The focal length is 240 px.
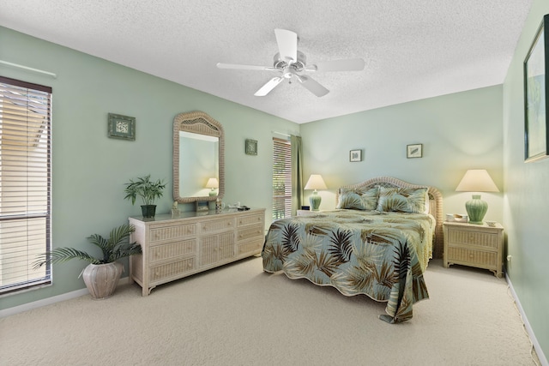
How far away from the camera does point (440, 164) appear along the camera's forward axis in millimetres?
4098

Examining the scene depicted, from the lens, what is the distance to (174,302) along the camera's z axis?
2527 millimetres

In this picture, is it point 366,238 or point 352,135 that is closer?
point 366,238

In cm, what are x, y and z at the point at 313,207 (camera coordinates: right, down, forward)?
(82, 50, 512)

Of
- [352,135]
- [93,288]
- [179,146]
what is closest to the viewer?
[93,288]

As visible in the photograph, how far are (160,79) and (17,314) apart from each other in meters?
2.98

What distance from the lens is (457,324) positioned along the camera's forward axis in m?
2.11

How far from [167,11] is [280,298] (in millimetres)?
2903

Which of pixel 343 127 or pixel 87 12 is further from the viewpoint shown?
pixel 343 127

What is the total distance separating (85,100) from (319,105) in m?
3.46

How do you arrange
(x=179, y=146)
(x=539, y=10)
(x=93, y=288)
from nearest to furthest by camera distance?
(x=539, y=10)
(x=93, y=288)
(x=179, y=146)

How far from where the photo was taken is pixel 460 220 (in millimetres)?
3582

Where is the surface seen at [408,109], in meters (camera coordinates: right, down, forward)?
(2.41, -1.32, 4.39)

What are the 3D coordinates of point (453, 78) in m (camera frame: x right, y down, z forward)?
(2.48, -1.45, 3.38)

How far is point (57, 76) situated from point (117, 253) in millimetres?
1968

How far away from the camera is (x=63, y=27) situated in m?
2.29

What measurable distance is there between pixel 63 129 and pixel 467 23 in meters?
4.09

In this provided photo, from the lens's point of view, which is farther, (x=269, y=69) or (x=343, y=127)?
(x=343, y=127)

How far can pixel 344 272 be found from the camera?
2582 millimetres

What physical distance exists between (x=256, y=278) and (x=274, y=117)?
335cm

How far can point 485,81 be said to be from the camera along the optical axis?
3.49 metres

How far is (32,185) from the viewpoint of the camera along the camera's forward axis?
95.0 inches

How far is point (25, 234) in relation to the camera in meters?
2.38
